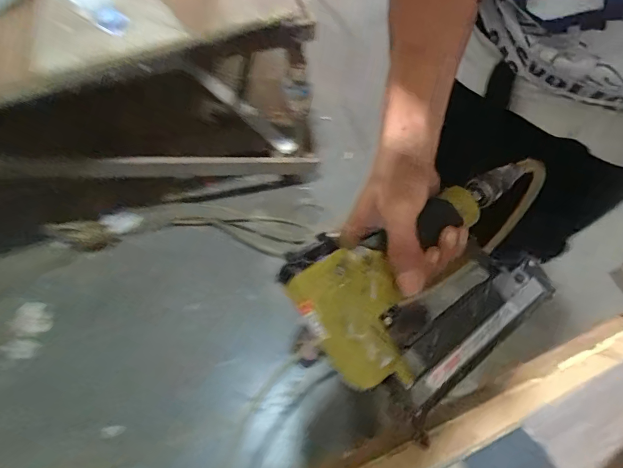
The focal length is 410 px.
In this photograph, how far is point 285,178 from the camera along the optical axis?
4.764 feet

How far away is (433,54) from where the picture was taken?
360mm

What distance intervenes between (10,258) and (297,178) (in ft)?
3.119

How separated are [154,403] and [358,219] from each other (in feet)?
3.334

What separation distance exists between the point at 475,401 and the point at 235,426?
97.8 cm

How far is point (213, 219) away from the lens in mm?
1404

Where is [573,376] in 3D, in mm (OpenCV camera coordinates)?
(198, 107, 310)

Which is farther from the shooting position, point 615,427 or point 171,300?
point 171,300

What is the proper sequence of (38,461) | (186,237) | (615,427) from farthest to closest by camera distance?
(186,237)
(38,461)
(615,427)

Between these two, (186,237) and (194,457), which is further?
(186,237)

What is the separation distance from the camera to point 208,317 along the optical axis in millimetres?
1235

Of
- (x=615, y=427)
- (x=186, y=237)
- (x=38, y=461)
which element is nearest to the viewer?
(x=615, y=427)

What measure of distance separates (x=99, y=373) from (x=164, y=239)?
45.0 cm

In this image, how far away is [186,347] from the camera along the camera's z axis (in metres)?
1.174

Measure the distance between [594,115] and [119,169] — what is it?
3.227ft

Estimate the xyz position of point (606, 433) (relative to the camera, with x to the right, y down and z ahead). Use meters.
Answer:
(0.205, 0.138, 0.286)

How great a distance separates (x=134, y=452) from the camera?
1044 mm

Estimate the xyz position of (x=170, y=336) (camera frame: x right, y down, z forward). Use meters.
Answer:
(-0.402, 0.293, 1.176)

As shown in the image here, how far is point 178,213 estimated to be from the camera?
1428 millimetres

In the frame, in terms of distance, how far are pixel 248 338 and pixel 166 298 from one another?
272 mm

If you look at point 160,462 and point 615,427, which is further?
point 160,462

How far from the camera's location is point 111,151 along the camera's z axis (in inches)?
41.01

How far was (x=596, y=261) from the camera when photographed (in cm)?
68.7
